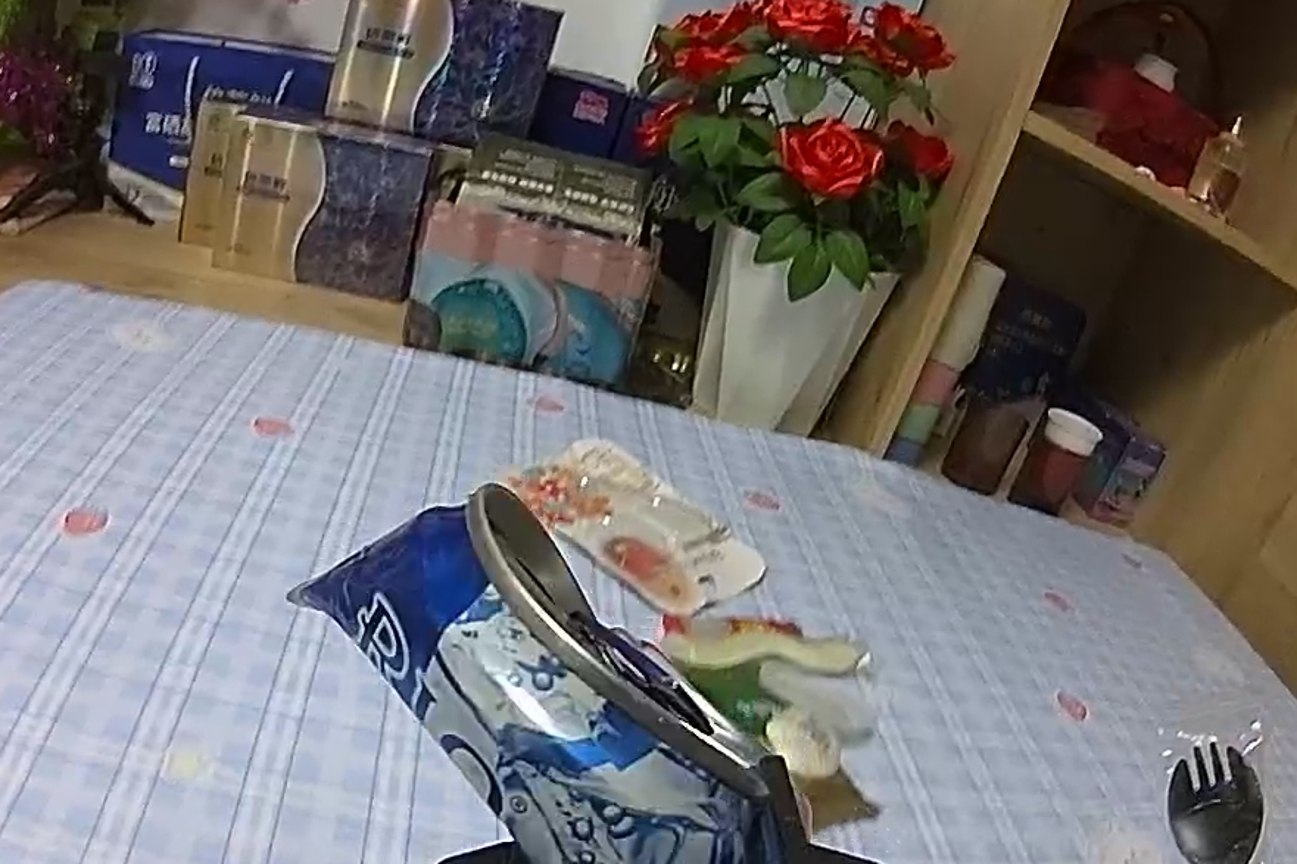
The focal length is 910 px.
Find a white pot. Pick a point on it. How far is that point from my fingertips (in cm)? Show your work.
Where the fingertips would meet: at (653, 784), depth ≈ 13.1 cm
White pot: at (772, 362), depth ≈ 79.7 cm
Forward = object depth − fingertip depth = 79.7 − 13.1 = 66.6 cm
Right of the fingertips ≈ 10.5 cm
Down from the fingertips ≈ -20.1 cm
Distance = √(forward² + right² + down²) = √(66.6² + 10.5² + (-20.1)²) = 70.4 cm
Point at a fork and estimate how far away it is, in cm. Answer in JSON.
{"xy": [1213, 788], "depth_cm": 21.5}
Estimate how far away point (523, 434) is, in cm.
64.7
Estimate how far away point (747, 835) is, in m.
0.10
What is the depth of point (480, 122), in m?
0.83
